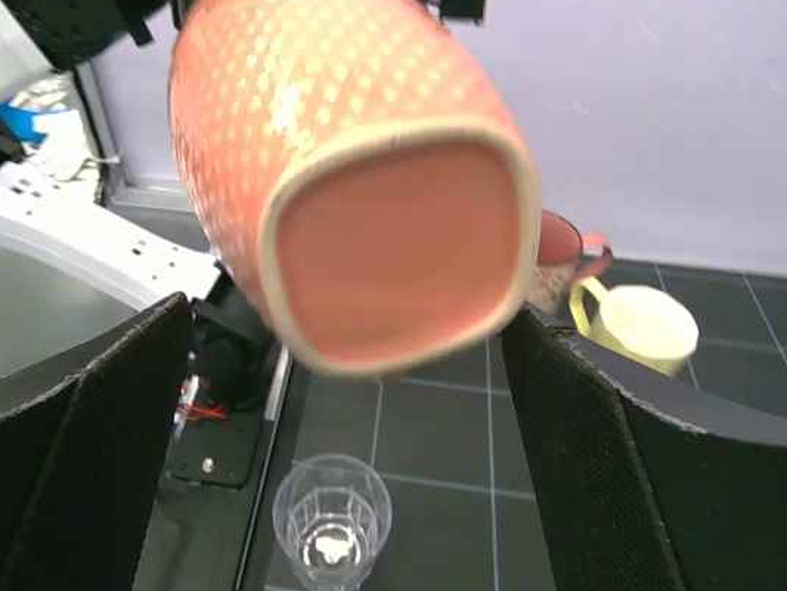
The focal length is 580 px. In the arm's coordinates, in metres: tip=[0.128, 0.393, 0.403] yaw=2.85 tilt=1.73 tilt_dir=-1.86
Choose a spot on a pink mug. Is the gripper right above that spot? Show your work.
Pink mug: pixel (355, 161)
Where the gripper would land: (344, 312)
Error right in the picture ≈ -0.001 m
Error up in the picture ≈ -0.029 m (measured parallel to the ground, though from here the point appears above the landing spot)
Picture right, in the arm's axes = (cos(yaw), sin(yaw)) = (cos(2.85), sin(2.85)) = (-0.958, 0.287)
Picture up, in the arm's axes = (-sin(yaw), cos(yaw)) = (-0.287, -0.958)
Move = error right × picture right + error up × picture up = -0.001 × (-0.958, 0.287) + (-0.029) × (-0.287, -0.958) = (0.009, 0.027) m
New position = tip + move = (0.128, 0.393) + (0.009, 0.027) = (0.137, 0.420) m
Distance to move = √(0.009² + 0.027²) = 0.028 m
Lined up (within 0.02 m)? 0.028 ≥ 0.02, so no
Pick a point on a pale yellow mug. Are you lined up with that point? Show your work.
Pale yellow mug: pixel (640, 321)
Where the gripper would land: (344, 312)
Error right in the picture ≈ 0.270 m
Error up in the picture ≈ 0.240 m
Picture right, in the arm's axes = (cos(yaw), sin(yaw)) = (cos(2.85), sin(2.85)) = (-0.958, 0.287)
Picture up, in the arm's axes = (-sin(yaw), cos(yaw)) = (-0.287, -0.958)
Move = error right × picture right + error up × picture up = 0.270 × (-0.958, 0.287) + 0.240 × (-0.287, -0.958) = (-0.328, -0.152) m
New position = tip + move = (0.128, 0.393) + (-0.328, -0.152) = (-0.200, 0.241) m
Distance to move = √((-0.328)² + (-0.152)²) = 0.362 m
Lined up (within 0.02 m)? 0.362 ≥ 0.02, so no
